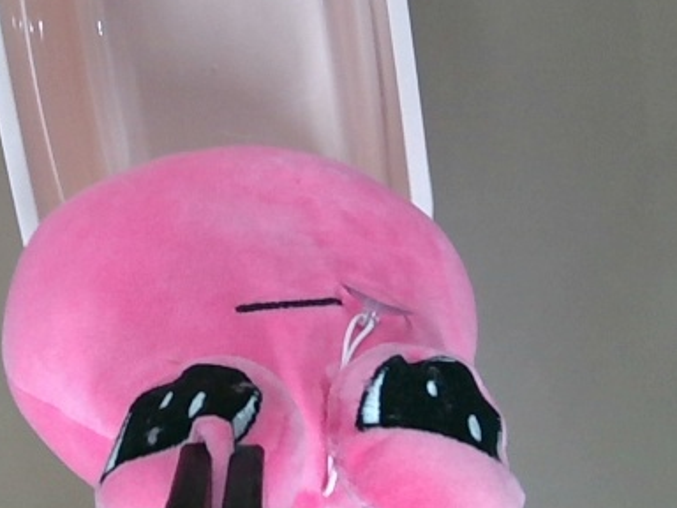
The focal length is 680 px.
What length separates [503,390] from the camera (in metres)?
0.573

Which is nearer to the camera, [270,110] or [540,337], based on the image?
[270,110]

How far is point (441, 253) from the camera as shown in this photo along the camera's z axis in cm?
23.2

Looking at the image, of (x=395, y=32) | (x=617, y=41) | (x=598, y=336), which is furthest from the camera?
(x=598, y=336)

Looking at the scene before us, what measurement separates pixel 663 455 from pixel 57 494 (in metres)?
0.503

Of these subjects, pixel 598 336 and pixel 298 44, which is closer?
pixel 298 44

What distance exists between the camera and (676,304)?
57.7 cm

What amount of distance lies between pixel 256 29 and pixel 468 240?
0.759 feet

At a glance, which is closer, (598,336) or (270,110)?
(270,110)

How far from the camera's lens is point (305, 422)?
18.4 cm

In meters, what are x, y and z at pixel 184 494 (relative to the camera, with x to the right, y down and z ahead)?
(-0.031, 0.048, 0.135)

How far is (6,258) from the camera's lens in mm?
511

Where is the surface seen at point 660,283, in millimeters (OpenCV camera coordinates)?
(255, 23, 573)

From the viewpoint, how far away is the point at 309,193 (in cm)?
22.9

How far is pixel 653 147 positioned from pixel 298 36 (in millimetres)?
289

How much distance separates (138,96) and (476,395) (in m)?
0.396

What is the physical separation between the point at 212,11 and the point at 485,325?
325 millimetres

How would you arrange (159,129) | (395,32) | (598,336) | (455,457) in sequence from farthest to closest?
(598,336) > (159,129) > (395,32) > (455,457)

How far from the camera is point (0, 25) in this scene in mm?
359

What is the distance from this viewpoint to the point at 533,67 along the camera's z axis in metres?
0.535

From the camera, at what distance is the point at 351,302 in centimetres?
21.2

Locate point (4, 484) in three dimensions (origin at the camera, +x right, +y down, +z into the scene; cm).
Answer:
(-27.5, 19.0, 54.0)

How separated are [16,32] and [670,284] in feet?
1.695
